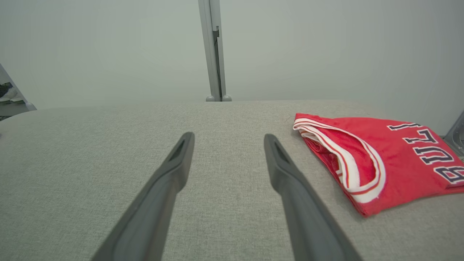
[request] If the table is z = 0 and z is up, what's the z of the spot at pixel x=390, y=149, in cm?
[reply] It's 1.9 centimeters up.
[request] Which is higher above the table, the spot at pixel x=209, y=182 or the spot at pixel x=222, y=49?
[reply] The spot at pixel x=222, y=49 is higher.
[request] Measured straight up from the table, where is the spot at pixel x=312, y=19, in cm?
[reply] It's 12.3 centimeters up.
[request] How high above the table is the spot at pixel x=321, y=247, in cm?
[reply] It's 14.2 centimeters up.
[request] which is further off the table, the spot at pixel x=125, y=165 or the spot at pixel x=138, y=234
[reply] The spot at pixel x=138, y=234 is higher.
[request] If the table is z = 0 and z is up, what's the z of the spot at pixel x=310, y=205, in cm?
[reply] Its height is 14.1 centimeters.
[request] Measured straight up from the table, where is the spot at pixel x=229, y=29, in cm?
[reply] Its height is 10.2 centimeters.
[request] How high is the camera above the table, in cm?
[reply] It's 20.4 centimeters up.
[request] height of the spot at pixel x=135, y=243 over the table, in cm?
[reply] It's 14.7 centimeters up.
